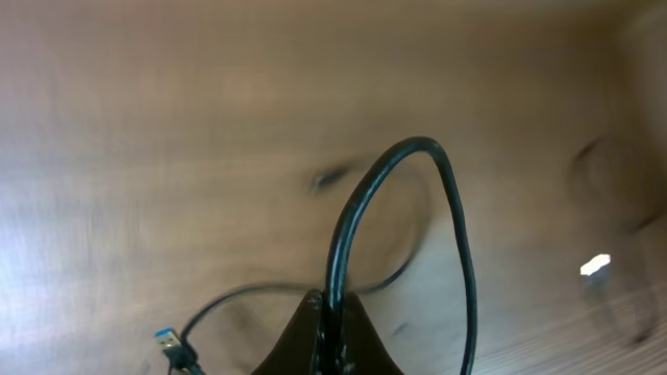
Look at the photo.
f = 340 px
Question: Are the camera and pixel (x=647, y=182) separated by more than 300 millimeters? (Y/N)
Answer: Y

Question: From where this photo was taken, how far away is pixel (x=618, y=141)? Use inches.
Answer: Pixel (x=618, y=141) sits about 21.3 inches away.

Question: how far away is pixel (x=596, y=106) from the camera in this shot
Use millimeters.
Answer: Maybe 539 millimeters.

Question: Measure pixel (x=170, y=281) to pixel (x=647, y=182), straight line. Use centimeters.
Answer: Estimated: 70.8 centimeters.

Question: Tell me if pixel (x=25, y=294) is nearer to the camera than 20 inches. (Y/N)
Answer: Y

